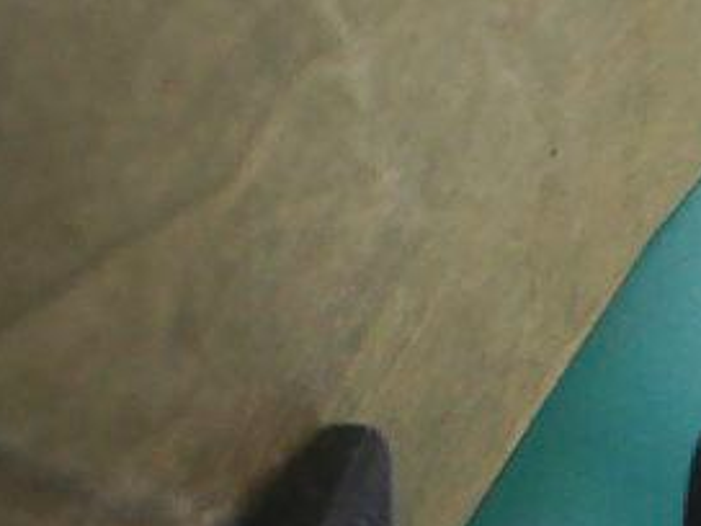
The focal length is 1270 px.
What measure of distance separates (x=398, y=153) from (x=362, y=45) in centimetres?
1.6

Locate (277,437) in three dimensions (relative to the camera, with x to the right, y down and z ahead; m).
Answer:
(-0.006, 0.015, 0.117)

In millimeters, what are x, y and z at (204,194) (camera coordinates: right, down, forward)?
(-9, -4, 85)

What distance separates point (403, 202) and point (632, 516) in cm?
13.3

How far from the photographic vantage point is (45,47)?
0.07 metres

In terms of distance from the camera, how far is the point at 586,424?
0.23 meters

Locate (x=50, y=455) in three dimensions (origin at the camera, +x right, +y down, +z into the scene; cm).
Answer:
(-1.9, 1.2, 8.9)

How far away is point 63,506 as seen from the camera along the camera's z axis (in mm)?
95

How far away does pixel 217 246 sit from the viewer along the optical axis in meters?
0.09

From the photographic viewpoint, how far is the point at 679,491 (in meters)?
0.22

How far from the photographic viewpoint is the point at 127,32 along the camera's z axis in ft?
0.23

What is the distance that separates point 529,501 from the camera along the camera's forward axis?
0.23 meters

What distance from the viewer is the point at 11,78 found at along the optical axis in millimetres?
67

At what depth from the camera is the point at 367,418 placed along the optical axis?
13.3 cm
